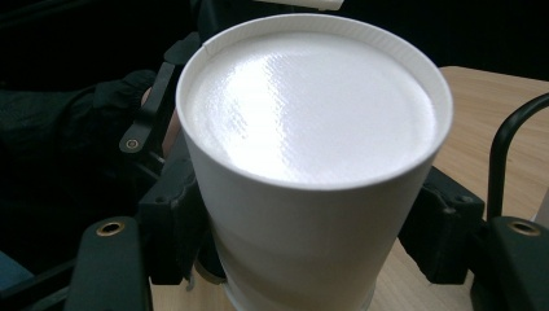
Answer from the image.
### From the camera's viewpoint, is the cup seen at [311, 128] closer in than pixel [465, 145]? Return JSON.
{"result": true}

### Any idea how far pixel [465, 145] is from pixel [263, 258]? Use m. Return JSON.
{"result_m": 0.352}

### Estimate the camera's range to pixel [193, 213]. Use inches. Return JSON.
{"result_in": 3.0}

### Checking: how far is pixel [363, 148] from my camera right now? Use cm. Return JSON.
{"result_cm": 5.6}

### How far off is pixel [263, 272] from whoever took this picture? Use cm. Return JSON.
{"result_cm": 6.9}

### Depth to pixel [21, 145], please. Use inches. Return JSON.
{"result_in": 12.1}

